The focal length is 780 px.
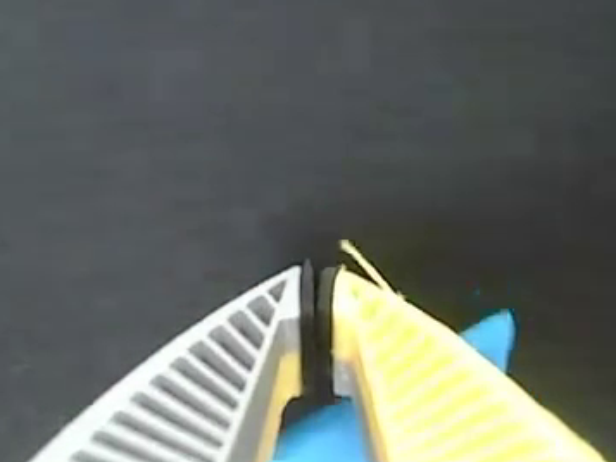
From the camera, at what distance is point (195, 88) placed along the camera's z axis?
5.02 inches

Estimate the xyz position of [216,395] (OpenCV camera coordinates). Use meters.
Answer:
(-0.011, 0.021, 0.101)

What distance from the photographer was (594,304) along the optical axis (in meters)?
0.13

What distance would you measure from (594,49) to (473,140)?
0.076ft

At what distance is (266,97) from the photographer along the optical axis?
127mm

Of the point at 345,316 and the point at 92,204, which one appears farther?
the point at 92,204

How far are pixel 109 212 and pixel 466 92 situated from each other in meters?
0.06

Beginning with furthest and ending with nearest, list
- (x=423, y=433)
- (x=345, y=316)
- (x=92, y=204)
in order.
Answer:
(x=92, y=204) > (x=345, y=316) > (x=423, y=433)

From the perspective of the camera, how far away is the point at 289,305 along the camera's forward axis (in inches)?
4.53

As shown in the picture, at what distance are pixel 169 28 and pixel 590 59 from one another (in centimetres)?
6.6

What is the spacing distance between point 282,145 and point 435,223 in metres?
0.03

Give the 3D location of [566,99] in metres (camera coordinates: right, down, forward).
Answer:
(0.041, -0.021, 0.120)

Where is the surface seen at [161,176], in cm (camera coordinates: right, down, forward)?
(-2.5, -0.9, 13.4)

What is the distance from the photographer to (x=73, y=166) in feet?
0.44

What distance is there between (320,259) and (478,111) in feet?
0.12

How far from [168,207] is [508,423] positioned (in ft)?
0.23

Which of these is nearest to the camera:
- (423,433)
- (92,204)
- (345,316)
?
(423,433)

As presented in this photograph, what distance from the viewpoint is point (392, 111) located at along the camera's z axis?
4.92 inches

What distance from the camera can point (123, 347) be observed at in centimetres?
14.8

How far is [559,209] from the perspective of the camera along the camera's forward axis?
127mm

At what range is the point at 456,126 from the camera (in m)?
0.12

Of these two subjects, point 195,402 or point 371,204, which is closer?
point 195,402

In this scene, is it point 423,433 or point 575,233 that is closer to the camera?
point 423,433
